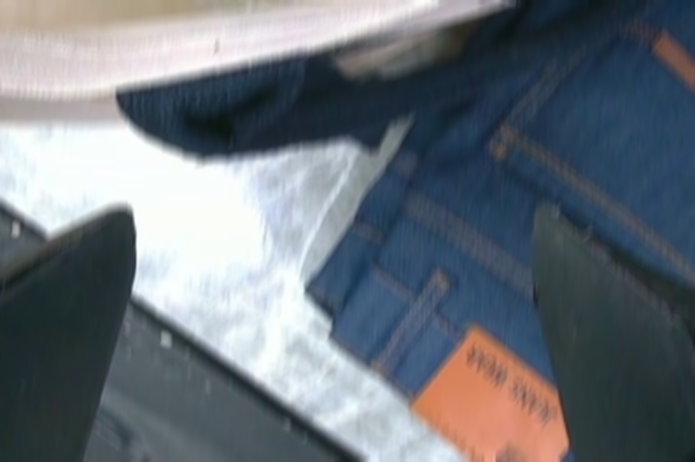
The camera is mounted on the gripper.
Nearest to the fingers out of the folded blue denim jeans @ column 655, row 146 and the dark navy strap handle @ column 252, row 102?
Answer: The dark navy strap handle
